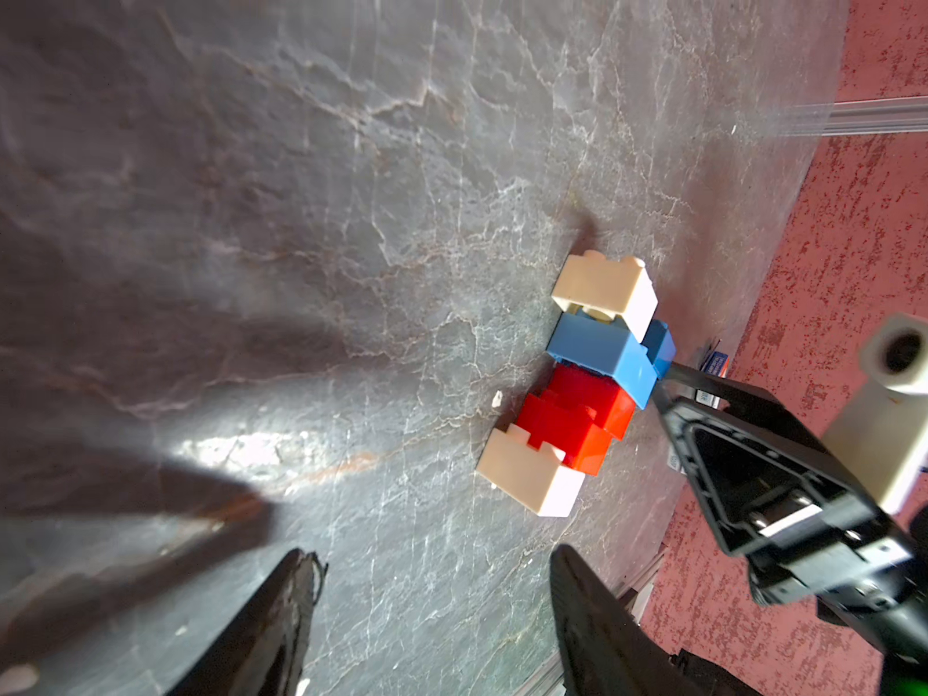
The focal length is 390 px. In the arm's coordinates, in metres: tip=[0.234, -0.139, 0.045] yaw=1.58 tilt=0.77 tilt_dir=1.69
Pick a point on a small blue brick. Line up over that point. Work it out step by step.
Small blue brick: pixel (594, 344)
Where the gripper would land: (351, 491)
Offset right in the picture ≈ 0.107 m
Offset up in the picture ≈ 0.020 m
Picture right, in the arm's axes = (cos(yaw), sin(yaw)) = (cos(1.58), sin(1.58)) = (-0.009, 1.000)
Picture up, in the arm's axes = (-sin(yaw), cos(yaw)) = (-1.000, -0.009)
Move = offset right · picture right + offset up · picture up = 0.107 · (-0.009, 1.000) + 0.020 · (-1.000, -0.009) = (-0.021, 0.107) m
Goal = tip + move = (0.234, -0.139) + (-0.021, 0.107) = (0.213, -0.032) m
Length of the move = √((-0.021)² + 0.107²) = 0.109 m
Lined up to begin with (within 0.02 m)? 0.109 ≥ 0.02, so no
